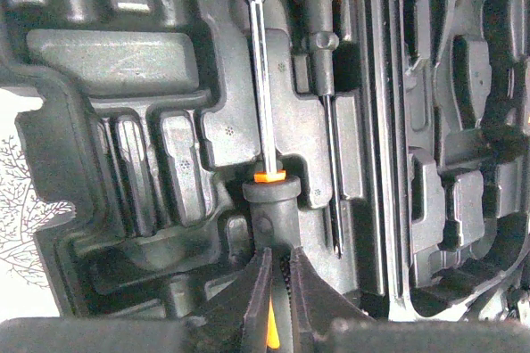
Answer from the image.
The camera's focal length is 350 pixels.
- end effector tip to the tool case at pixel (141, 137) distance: 0.07 m
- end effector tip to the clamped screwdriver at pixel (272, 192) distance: 0.03 m
